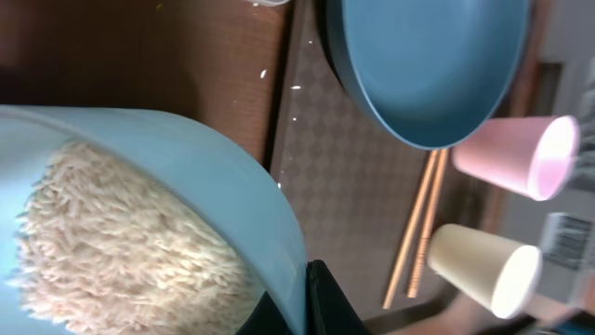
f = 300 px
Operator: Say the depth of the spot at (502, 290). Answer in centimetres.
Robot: Around 28.2 cm.
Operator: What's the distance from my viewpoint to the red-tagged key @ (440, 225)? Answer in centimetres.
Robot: No red-tagged key in view.
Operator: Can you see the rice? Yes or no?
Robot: Yes.
